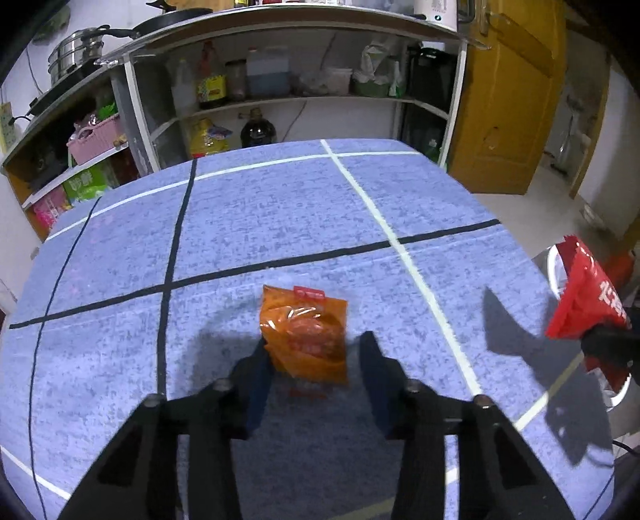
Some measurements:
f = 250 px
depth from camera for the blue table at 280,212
0.194m
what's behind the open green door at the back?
the door is actually yellowish-orange wood, not green.
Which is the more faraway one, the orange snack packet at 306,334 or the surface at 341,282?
the surface at 341,282
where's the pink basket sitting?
it's on the shelf rack on the left, behind the table.
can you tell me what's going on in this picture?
a black gripper is reaching toward a small orange packet on a blue table with black and white lines, with kitchen shelves behind it and a red bag held at the right.
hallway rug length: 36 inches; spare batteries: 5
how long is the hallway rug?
36 inches
